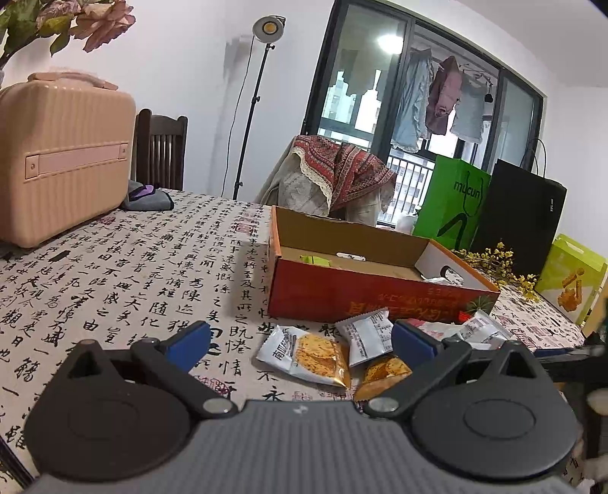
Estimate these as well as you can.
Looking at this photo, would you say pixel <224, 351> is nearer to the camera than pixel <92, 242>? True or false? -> true
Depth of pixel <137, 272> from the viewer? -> 315mm
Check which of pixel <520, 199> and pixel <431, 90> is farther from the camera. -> pixel <431, 90>
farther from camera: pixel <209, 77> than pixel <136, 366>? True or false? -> true
